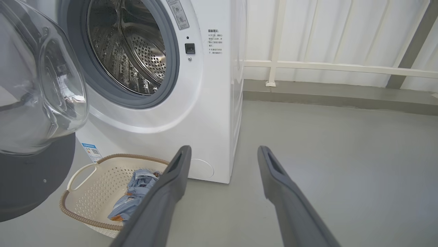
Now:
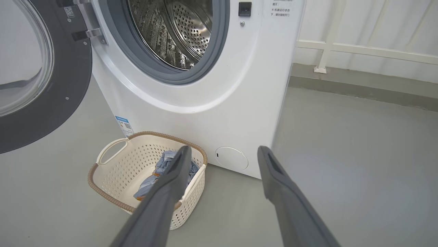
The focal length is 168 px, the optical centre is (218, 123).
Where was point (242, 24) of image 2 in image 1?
[189, 59]
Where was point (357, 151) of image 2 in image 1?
[304, 148]
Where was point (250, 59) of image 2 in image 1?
[200, 84]
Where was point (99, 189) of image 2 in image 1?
[72, 213]
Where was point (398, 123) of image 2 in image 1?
[336, 122]
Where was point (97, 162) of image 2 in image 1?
[67, 188]
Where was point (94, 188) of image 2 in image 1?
[67, 214]
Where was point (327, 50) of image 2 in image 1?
[273, 67]
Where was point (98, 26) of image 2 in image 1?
[62, 62]
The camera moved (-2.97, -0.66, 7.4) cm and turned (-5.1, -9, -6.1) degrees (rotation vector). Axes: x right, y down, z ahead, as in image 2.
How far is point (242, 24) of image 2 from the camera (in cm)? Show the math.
Same point in image 1: (189, 59)
Lens distortion: small
Without the rotation = (189, 59) rotated by (5.1, 9, 6.1) degrees = (223, 41)
Disparity in x = 223 - 242 = -19 px
Pixels from centre = 223 - 218 = 5 px
Depth = (focal length * move right - pixels from centre * move ahead) / disparity = (168 * (-2.97) - 5 * 7.4) / (-19) = (-498.96 - 37) / (-19) = -535.96 / (-19) = 28.2 cm
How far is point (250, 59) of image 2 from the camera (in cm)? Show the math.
Same point in image 1: (200, 84)
Lens distortion: small
Without the rotation = (200, 84) rotated by (5.1, 9, 6.1) degrees = (231, 68)
Disparity in x = 231 - 250 = -19 px
Pixels from centre = 231 - 218 = 13 px
Depth = (focal length * move right - pixels from centre * move ahead) / disparity = (168 * (-2.97) - 13 * 7.4) / (-19) = (-498.96 - 96.2) / (-19) = -595.16 / (-19) = 31.3 cm
